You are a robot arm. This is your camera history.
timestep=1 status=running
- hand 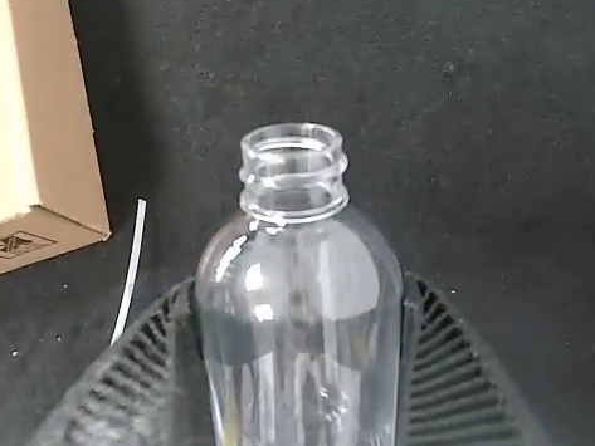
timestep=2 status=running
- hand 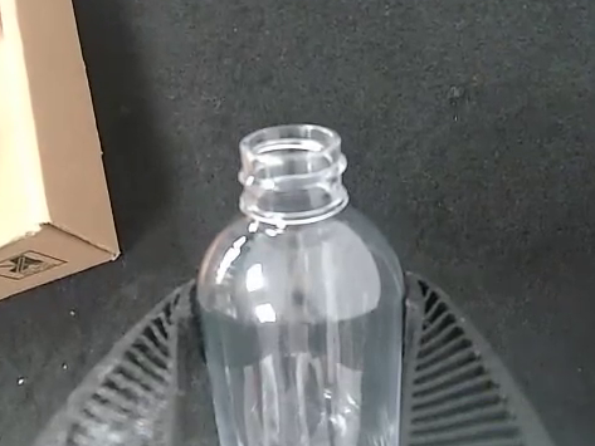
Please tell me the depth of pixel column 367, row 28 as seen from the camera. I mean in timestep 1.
Approx. 240 mm.

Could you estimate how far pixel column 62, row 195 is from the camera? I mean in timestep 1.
Approx. 207 mm.

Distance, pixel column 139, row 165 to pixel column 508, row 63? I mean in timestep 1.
Approx. 157 mm.

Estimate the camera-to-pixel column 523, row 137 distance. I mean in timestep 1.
Approx. 216 mm.

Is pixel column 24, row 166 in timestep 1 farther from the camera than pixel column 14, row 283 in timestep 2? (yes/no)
No.

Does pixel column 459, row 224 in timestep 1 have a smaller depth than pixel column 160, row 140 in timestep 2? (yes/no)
Yes.

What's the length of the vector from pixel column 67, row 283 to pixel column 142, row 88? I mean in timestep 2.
Approx. 94 mm.

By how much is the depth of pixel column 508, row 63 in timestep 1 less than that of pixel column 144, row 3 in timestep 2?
56 mm.

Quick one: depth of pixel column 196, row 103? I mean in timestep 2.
Approx. 258 mm.

